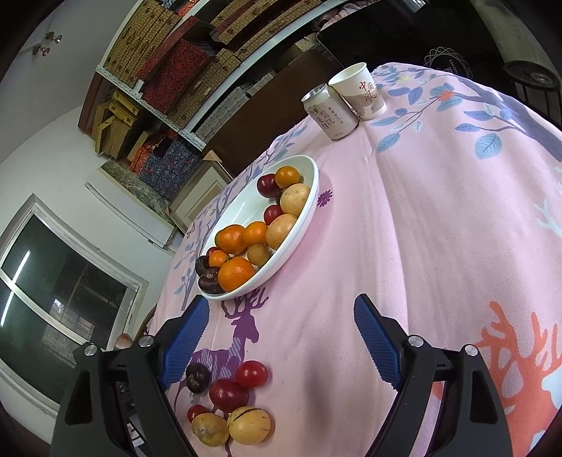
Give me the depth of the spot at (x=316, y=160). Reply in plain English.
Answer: The spot at (x=316, y=160) has a depth from the camera of 346 mm.
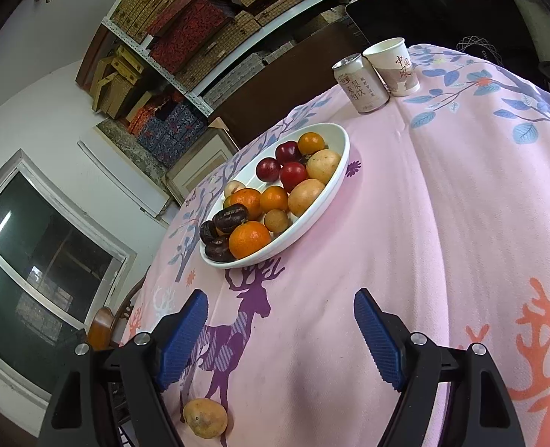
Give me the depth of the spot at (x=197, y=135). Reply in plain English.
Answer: The spot at (x=197, y=135) has a depth from the camera of 1373 mm.
